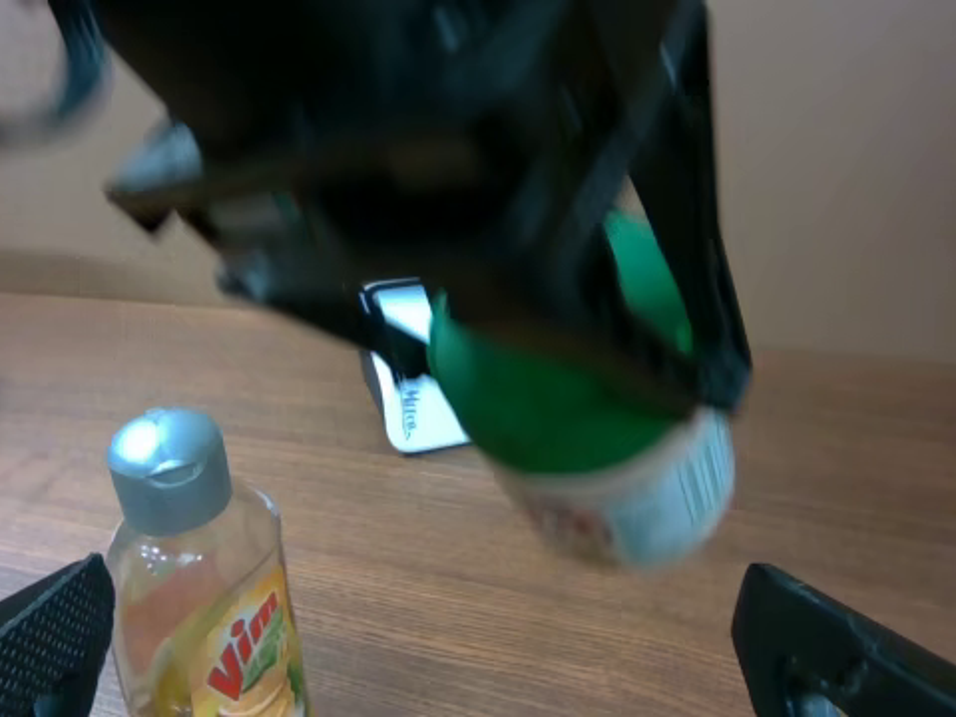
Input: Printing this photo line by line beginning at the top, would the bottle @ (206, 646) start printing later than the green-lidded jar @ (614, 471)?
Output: yes
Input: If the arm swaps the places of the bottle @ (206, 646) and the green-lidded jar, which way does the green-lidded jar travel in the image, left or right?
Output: left
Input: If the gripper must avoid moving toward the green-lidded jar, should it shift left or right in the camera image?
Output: left
